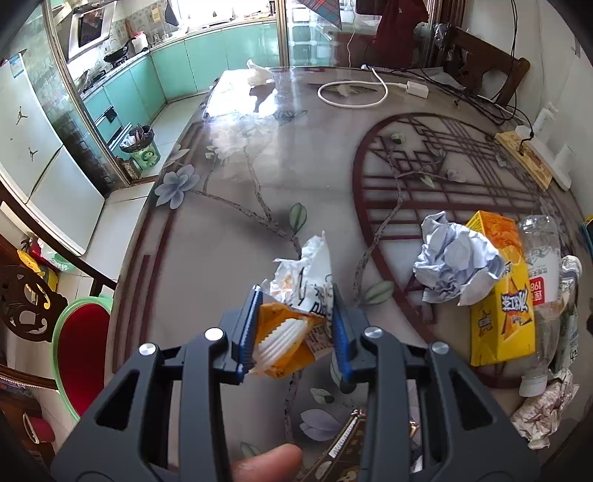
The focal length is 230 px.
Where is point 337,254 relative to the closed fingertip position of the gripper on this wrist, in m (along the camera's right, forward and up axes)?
(0.035, 0.054, 0.017)

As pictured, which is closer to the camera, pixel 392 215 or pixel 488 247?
pixel 488 247

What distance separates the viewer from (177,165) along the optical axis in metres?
0.257

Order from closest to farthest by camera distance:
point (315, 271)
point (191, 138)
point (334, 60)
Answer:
point (315, 271) < point (191, 138) < point (334, 60)

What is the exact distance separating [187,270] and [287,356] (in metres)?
0.129

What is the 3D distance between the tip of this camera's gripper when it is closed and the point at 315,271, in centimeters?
3.1

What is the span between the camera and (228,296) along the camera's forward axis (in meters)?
0.169

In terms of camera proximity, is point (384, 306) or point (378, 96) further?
point (378, 96)

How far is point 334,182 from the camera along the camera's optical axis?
0.226 metres

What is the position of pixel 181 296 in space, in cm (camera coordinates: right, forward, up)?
(-9.5, 16.9, -5.4)

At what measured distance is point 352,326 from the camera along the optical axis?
0.274ft

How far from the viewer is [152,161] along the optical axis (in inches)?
55.80

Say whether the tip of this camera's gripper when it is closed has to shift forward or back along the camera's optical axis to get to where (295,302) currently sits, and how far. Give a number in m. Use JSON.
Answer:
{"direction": "back", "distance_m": 0.035}

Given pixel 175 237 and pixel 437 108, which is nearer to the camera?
pixel 175 237

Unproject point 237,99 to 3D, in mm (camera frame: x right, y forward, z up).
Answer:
(-102, 346, 236)

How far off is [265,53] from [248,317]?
2.524 m

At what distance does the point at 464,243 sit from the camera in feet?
0.403

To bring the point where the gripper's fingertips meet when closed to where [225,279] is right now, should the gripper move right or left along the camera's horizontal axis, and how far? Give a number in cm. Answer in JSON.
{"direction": "left", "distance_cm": 5.6}

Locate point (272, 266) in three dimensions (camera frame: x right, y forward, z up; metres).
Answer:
(-0.018, 0.182, -0.027)

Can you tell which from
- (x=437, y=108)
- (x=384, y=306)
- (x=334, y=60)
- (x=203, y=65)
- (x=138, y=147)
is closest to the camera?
(x=384, y=306)

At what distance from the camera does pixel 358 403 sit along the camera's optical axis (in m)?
0.122

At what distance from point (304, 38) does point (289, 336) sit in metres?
1.072

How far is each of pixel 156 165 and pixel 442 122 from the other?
69.79 inches

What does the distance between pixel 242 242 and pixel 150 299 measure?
0.101m

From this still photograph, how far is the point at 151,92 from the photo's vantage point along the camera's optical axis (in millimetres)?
1727

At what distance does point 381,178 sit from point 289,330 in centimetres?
19.4

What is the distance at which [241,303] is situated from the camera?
16.6 centimetres
